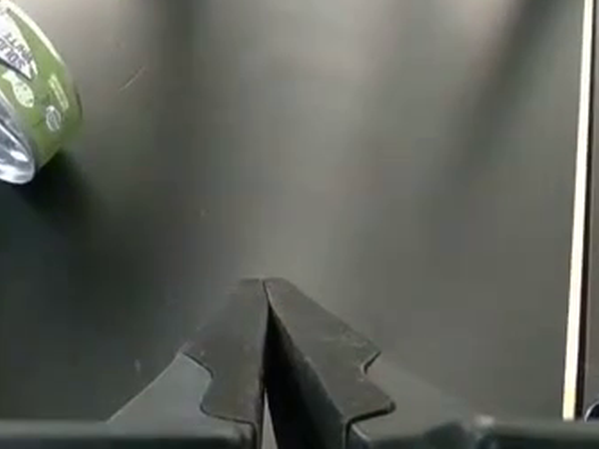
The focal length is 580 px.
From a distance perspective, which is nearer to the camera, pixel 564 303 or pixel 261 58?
pixel 564 303

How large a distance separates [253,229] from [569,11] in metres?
0.235

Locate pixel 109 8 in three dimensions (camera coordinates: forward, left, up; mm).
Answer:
(330, 114, 130)

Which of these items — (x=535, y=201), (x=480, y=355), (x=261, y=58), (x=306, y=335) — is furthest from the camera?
(x=261, y=58)

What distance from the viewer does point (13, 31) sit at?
0.669 ft

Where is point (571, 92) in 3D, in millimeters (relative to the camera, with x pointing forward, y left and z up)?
(318, -138, 68)

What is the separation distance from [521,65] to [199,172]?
7.24 inches

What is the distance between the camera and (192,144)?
0.922 ft

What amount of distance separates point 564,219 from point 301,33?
16.6 cm

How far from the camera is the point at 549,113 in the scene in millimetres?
309

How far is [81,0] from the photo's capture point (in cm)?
33.3

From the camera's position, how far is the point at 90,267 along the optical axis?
240 millimetres

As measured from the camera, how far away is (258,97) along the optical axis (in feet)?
0.986

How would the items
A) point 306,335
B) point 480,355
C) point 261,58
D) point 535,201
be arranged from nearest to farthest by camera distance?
1. point 306,335
2. point 480,355
3. point 535,201
4. point 261,58

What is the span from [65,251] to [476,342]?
174 millimetres

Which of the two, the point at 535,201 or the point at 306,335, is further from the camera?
the point at 535,201

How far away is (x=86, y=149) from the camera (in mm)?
273

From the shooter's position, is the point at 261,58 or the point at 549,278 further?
the point at 261,58

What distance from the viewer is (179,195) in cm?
26.4

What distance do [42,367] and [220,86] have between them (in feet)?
0.545

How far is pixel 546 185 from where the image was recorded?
0.932ft

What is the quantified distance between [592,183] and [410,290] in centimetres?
10.7

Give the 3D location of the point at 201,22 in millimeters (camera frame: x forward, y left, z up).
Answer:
(329, 58, 118)
